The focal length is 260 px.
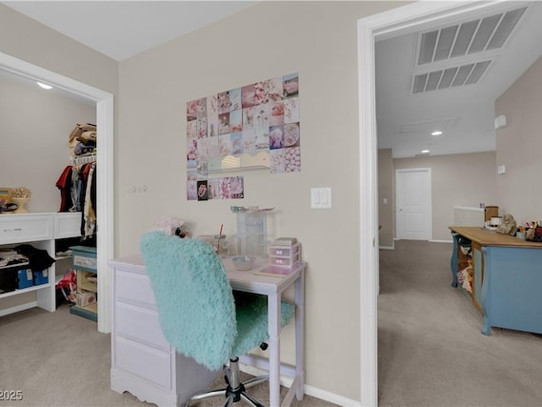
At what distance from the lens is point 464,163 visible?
22.0 ft

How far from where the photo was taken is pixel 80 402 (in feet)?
4.88

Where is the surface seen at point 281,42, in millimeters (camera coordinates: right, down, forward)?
(67, -1010, 1654)

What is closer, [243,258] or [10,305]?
[243,258]

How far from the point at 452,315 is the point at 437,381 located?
119 cm

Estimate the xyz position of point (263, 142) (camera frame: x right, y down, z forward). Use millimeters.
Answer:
(-48, -395, 1713)

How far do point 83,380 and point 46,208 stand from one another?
2.20 metres

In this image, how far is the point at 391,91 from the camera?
2.95 metres

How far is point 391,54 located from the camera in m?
2.20

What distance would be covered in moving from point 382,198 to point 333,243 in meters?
5.41

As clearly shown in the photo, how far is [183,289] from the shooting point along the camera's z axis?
111 centimetres

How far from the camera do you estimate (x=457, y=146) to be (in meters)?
5.87

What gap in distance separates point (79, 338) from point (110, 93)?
2.09m

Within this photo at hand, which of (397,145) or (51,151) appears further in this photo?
(397,145)

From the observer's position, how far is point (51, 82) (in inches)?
77.4

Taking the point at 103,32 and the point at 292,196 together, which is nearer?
the point at 292,196

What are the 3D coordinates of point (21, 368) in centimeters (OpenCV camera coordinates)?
(-168, 111, 179)

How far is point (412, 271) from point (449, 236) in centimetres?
373

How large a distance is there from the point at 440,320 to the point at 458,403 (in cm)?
113

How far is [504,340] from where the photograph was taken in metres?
2.11

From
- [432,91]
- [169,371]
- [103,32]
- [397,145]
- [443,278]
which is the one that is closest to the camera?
[169,371]

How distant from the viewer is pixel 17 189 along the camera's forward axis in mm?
2725

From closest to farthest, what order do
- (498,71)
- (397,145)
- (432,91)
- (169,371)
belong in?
(169,371)
(498,71)
(432,91)
(397,145)
